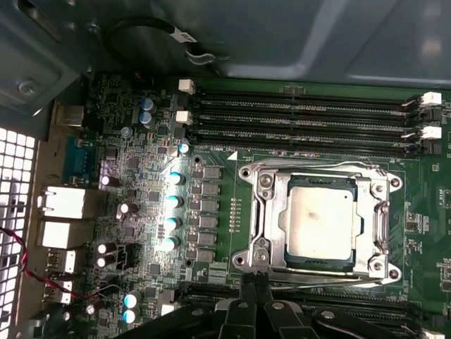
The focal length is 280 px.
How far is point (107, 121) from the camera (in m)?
0.190
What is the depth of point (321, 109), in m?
0.181
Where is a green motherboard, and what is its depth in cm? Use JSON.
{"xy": [212, 212], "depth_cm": 17.8}
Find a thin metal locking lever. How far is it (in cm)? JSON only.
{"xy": [310, 285], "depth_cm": 17.1}
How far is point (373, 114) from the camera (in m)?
0.177
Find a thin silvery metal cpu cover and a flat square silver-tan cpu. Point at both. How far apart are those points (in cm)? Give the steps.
Thin silvery metal cpu cover: at (380, 227), depth ≈ 16.7 cm
Flat square silver-tan cpu: at (320, 224), depth ≈ 16.8 cm
Difference in the image plane ≈ 3.6 cm
Depth difference = 16.8 − 16.7 = 0.1 cm
Distance = √(difference in the image plane² + depth difference²) = √(3.6² + 0.1²) = 3.6 cm
